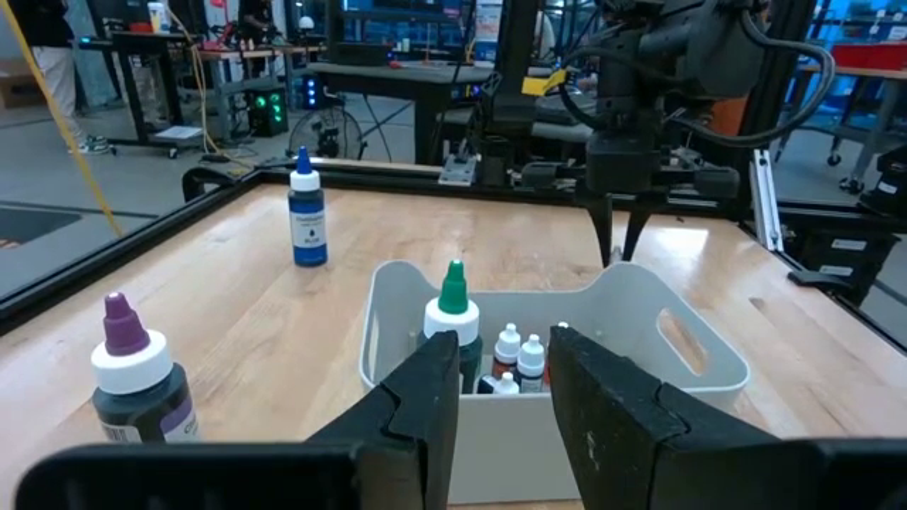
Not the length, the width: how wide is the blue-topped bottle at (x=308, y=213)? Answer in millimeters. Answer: 33 mm
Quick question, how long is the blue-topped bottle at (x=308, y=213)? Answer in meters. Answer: 0.116 m
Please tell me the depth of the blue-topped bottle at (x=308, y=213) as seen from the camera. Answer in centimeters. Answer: 43.7 cm
